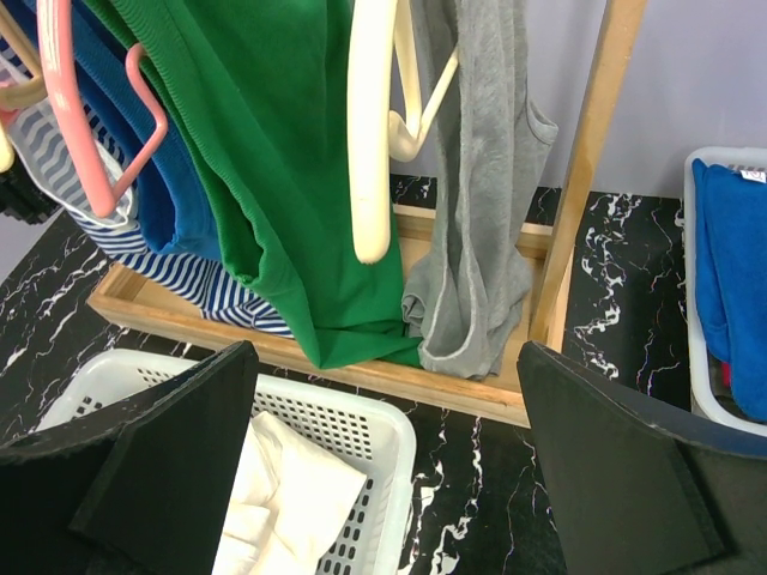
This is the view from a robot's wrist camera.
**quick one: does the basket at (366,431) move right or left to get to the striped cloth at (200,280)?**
Left

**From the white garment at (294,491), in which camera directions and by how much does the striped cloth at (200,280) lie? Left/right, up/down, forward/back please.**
Left 0.091m, up 0.185m and forward 0.023m

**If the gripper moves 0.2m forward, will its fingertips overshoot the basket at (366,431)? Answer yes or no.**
Yes

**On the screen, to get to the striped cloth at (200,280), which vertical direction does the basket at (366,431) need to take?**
Up

